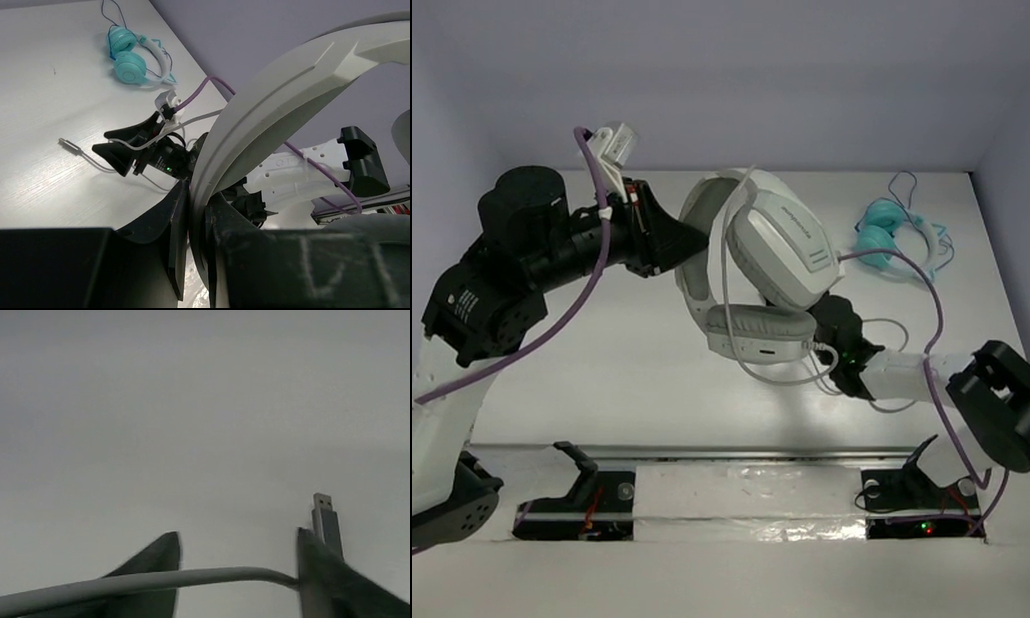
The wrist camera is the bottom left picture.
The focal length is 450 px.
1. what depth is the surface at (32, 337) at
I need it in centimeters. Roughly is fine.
55 centimeters
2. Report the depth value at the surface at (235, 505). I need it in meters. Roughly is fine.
0.31 meters
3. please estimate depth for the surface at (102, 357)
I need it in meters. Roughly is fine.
0.47 meters
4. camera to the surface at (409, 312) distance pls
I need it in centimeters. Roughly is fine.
34 centimeters
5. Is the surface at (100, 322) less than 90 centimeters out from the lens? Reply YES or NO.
YES
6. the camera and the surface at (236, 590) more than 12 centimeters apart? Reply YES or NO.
YES
